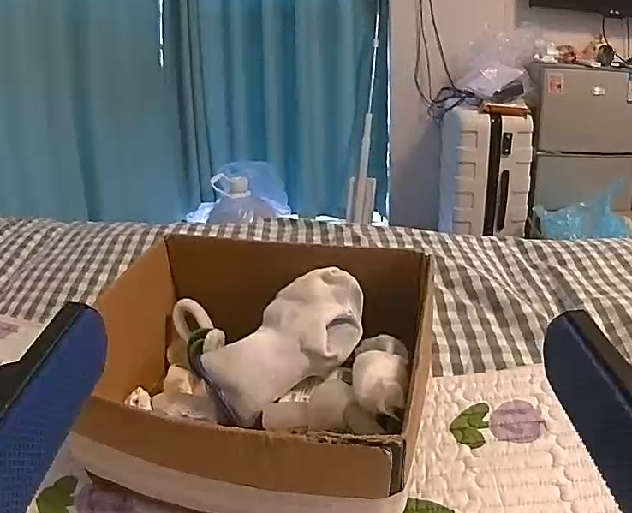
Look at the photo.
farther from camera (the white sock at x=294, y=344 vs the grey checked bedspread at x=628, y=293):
The grey checked bedspread
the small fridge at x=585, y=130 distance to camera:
158 centimetres
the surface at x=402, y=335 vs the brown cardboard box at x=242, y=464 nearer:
The brown cardboard box at x=242, y=464
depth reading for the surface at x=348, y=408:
30 centimetres
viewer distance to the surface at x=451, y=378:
43 centimetres
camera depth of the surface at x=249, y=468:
26 centimetres
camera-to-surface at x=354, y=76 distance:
209 centimetres
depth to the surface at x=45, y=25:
128 centimetres
